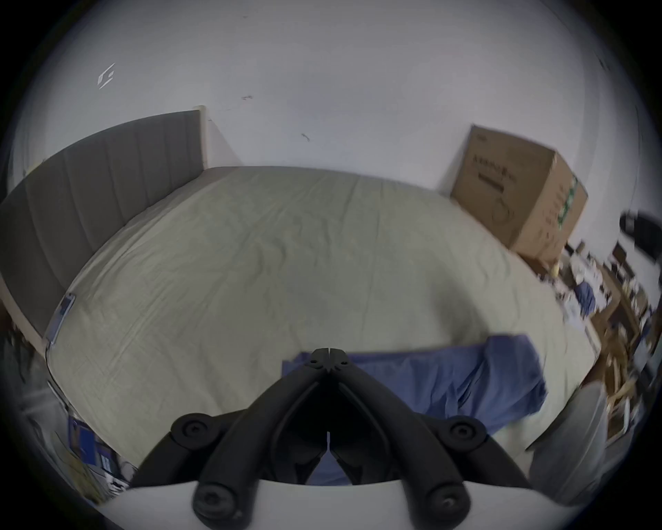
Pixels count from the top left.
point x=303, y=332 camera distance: 26.3 cm
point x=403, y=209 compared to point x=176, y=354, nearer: point x=176, y=354
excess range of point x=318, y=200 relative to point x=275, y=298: 30.6 cm
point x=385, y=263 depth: 40.2 cm
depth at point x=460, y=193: 95.2 cm
